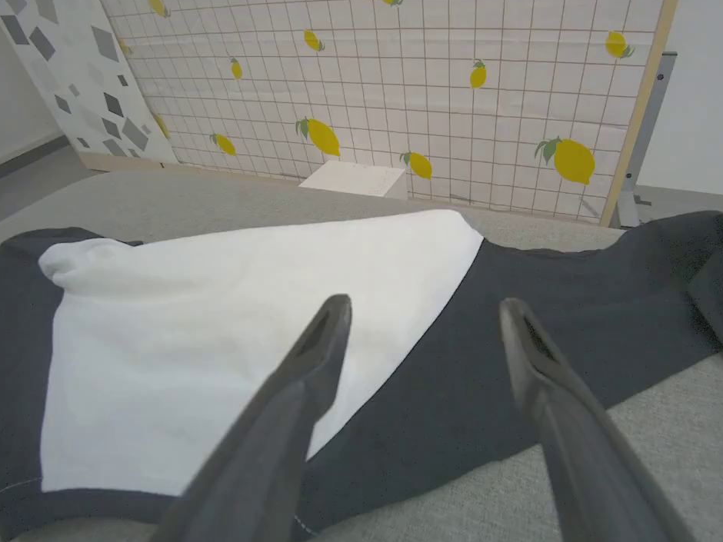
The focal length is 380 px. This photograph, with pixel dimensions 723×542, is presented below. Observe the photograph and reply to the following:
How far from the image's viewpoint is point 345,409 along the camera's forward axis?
0.655 ft

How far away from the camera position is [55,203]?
0.51 m

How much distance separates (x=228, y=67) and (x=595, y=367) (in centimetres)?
106.7

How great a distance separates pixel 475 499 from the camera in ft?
0.53

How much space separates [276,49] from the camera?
2.913ft

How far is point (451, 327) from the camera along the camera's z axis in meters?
0.23

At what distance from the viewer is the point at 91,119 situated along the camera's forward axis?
1361mm

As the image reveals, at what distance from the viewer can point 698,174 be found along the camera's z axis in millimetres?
772

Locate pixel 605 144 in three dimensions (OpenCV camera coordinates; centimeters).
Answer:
(46.3, -24.1, 66.7)

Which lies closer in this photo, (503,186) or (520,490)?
(520,490)

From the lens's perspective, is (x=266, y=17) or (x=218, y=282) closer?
(x=218, y=282)

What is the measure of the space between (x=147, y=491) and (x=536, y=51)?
784 millimetres

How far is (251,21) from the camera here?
0.87 meters

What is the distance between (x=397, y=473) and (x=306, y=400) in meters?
0.12

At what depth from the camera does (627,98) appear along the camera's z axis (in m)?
0.61

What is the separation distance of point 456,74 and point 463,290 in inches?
25.35

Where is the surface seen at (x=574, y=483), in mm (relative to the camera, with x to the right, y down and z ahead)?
(36, 36, 60)

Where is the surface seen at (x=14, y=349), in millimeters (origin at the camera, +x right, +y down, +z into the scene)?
(-239, 54, 283)

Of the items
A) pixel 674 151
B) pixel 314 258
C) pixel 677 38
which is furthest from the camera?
pixel 674 151

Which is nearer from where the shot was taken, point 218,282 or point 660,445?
point 660,445

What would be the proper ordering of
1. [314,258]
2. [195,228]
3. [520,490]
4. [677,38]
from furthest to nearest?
[677,38] → [195,228] → [314,258] → [520,490]

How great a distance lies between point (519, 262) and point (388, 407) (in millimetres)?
136

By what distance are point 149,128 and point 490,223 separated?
1266mm
